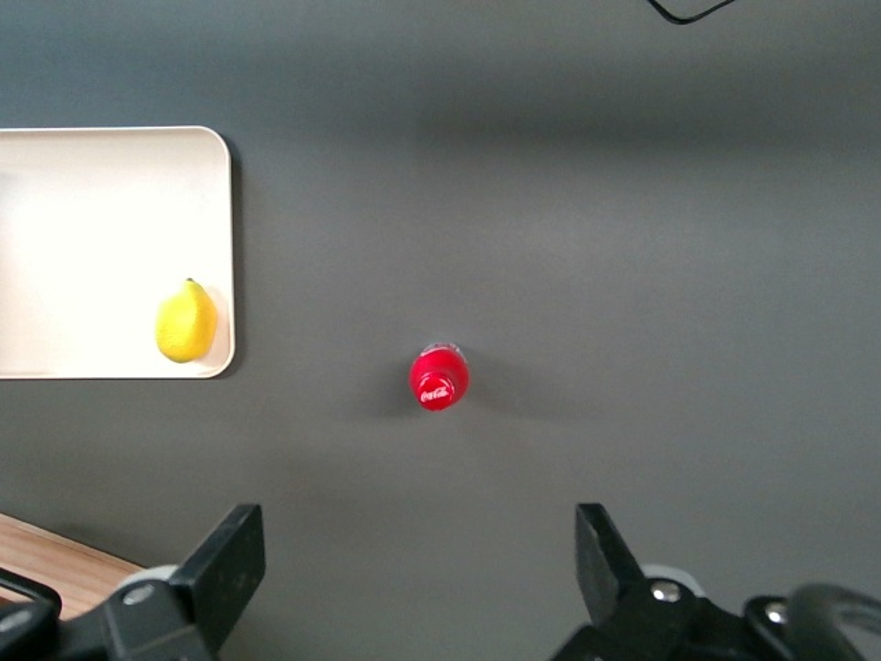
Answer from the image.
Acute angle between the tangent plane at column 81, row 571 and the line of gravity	3°
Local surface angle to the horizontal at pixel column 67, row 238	0°
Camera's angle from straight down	3°
